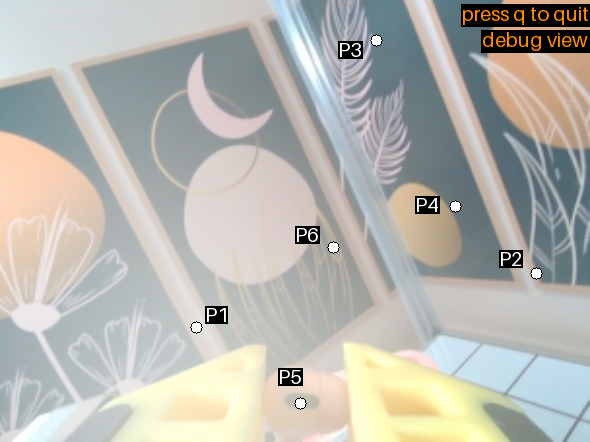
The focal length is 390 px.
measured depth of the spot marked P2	59.4 centimeters.
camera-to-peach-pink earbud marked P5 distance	8.4 centimeters.
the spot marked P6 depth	77.8 centimeters.
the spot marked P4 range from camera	66.8 centimeters.
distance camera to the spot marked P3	64.6 centimeters.
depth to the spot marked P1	64.4 centimeters.
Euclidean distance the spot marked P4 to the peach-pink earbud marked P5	64.9 centimeters.
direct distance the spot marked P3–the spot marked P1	56.7 centimeters.
